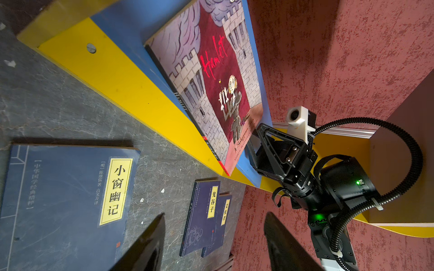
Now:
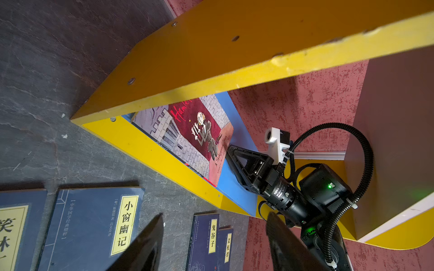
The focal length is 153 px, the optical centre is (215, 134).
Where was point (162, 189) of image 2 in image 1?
[161, 152]
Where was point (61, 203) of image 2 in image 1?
[18, 164]
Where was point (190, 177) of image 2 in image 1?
[194, 141]
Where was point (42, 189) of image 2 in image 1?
out of view
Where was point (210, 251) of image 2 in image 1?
[209, 216]
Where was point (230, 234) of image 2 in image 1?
[228, 199]
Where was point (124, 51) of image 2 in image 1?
out of view
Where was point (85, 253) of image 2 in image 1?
[64, 224]
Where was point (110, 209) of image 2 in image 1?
[96, 173]
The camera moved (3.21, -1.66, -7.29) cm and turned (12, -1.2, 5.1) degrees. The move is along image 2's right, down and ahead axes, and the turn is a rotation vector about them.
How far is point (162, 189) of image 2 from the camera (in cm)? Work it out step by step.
In image 1: (161, 152)
Lens distortion: small
With the camera's turn undone = (161, 152) rotated by (-12, 1.2, -5.1) degrees = (165, 190)
Shift in x = 165 - 162 = 3 px, too small to triangulate
Depth by eye ≈ 37.4 cm
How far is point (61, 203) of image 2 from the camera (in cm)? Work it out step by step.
In image 1: (18, 164)
Lens distortion: small
With the camera's turn undone = (18, 164) rotated by (-12, 1.2, -5.1) degrees = (16, 217)
Shift in x = 16 - 61 = -45 px
Pixels from centre = 16 - 215 = -199 px
Depth = (focal length * move right - pixels from centre * move ahead) / shift = (153 * 3.21 - (-199) * (-7.29)) / (-45) = (491.13 - 1450.71) / (-45) = -959.58 / (-45) = 21.3 cm
